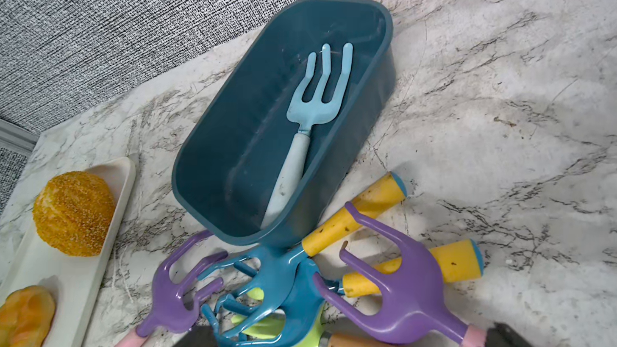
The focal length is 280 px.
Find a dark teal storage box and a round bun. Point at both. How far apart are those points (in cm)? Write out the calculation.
Dark teal storage box: at (234, 150), depth ≈ 33.5 cm
Round bun: at (73, 208), depth ≈ 37.0 cm
Offset across the image ≈ 23.4 cm
Depth offset = 37.0 − 33.5 = 3.5 cm
Straight-line distance = √(offset across the image² + depth offset²) = √(23.4² + 3.5²) = 23.7 cm
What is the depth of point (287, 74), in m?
0.36
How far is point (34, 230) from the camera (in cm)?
48.7
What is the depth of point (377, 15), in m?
0.27
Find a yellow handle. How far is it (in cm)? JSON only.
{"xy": [384, 194], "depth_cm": 23.7}
